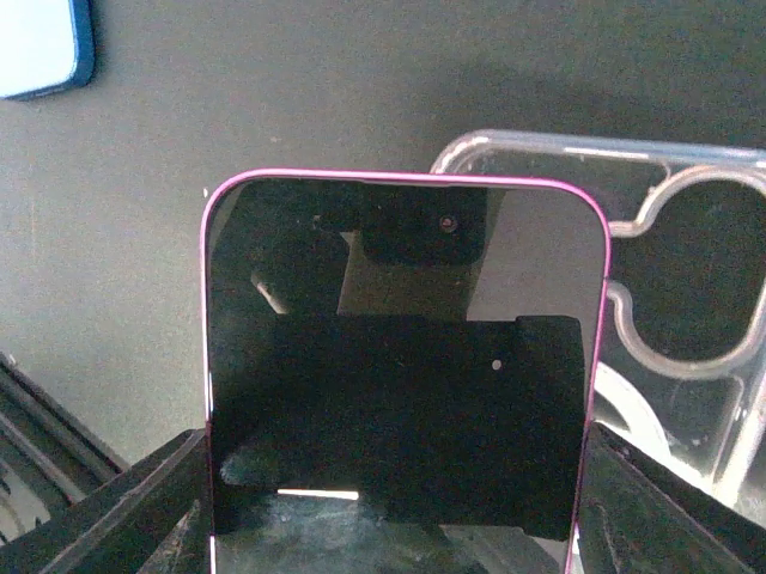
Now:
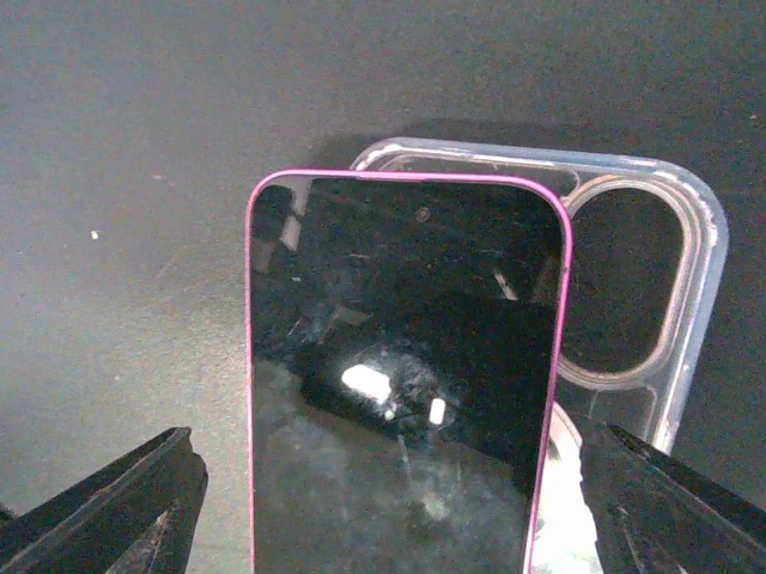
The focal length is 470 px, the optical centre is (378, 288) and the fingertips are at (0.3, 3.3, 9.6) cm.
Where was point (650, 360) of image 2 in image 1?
[738, 351]
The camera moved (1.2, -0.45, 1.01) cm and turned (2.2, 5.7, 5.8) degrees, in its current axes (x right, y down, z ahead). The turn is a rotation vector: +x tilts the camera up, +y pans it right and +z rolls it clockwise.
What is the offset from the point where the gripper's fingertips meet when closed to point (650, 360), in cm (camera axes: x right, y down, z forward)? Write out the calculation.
Same point in image 1: (738, 351)
Lens distortion: small
Without the rotation = (738, 351) rotated by (-2.2, -5.7, -5.8) degrees = (675, 332)
Disparity in y = 332 - 360 = -28 px
Pixels from centre = 332 - 288 = 44 px
Depth = (focal length * move down - pixels from centre * move ahead) / disparity = (470 * (-0.45) - 44 * 1.01) / (-28) = (-211.5 - 44.44) / (-28) = -255.94 / (-28) = 9.1 cm
Right of the camera = (x - centre x) * depth / focal length = (650 - 378) * 9.1 / 470 = 5.3 cm
Down from the camera = (y - centre y) * depth / focal length = (360 - 288) * 9.1 / 470 = 1.4 cm
Offset = (right, down, depth) - fingertips = (5.3, 1.4, 9.1) - (0.3, 3.3, 9.6) = (5.0, -1.9, -0.5) cm
Between the fingers? no
